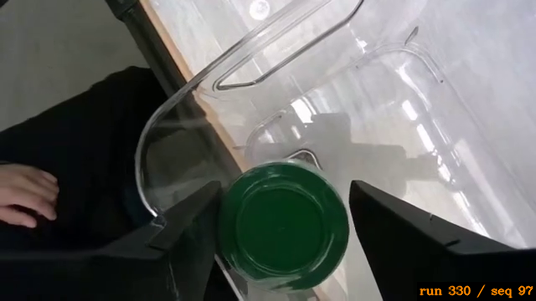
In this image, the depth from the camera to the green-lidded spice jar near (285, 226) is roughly 8.8cm.
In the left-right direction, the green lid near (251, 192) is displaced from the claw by 1.5cm left.
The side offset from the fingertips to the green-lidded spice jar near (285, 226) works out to 0.4cm left.
